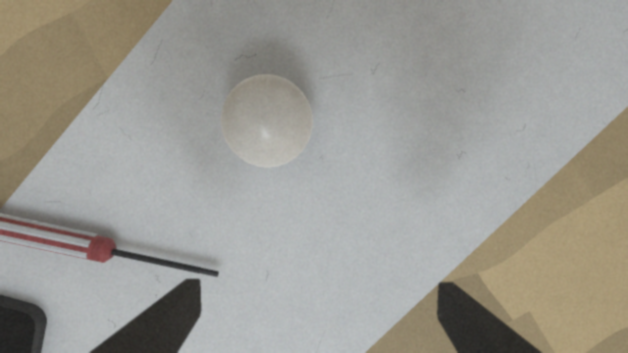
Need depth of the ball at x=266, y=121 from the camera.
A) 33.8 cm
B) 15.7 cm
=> B
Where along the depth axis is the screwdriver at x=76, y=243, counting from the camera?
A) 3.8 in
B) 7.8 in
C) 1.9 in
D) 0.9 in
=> B
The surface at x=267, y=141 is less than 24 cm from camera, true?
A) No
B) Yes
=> B
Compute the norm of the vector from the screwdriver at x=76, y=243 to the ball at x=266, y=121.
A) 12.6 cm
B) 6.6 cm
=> A
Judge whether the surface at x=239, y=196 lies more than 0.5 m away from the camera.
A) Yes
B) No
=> B
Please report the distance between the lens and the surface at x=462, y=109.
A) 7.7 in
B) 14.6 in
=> A
